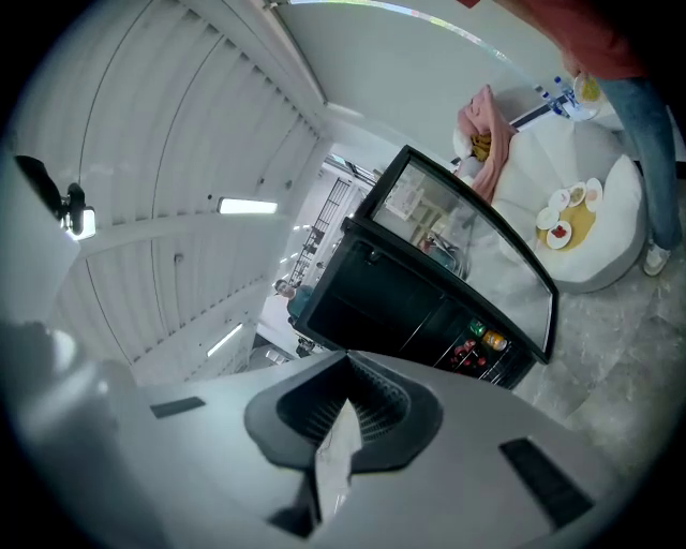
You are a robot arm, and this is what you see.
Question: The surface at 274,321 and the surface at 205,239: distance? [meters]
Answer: about 3.50 metres

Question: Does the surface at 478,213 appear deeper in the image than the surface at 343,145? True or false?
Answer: false

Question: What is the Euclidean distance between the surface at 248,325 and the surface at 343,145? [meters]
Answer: about 5.48 metres

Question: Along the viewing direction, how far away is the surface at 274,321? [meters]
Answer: about 4.71 metres

